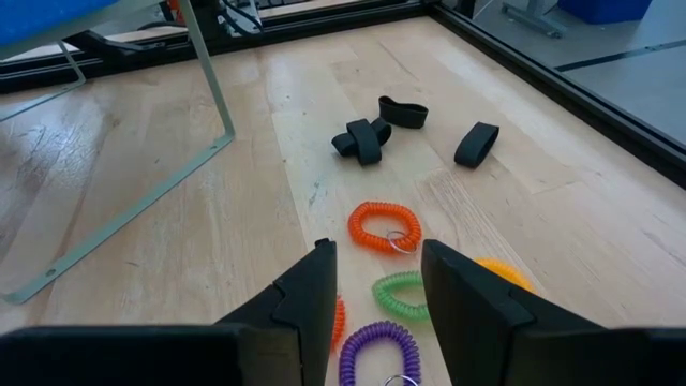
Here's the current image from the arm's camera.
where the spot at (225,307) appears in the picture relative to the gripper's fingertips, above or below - below
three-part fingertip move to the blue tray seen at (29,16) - left by 7.1 inches, then up by 3.2 inches, then forward by 4.3 inches
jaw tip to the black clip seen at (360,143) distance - 8.6 inches
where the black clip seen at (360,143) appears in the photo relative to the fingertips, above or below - above
